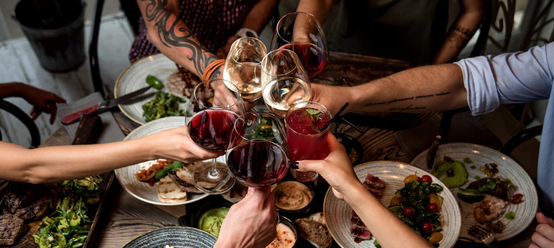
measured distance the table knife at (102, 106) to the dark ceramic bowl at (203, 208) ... 39 centimeters
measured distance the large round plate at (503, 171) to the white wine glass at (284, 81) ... 53 centimeters
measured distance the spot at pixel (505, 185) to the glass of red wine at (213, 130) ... 61 centimeters
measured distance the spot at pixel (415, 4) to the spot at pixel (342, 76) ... 42 centimeters
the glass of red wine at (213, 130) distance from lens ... 84 centimeters
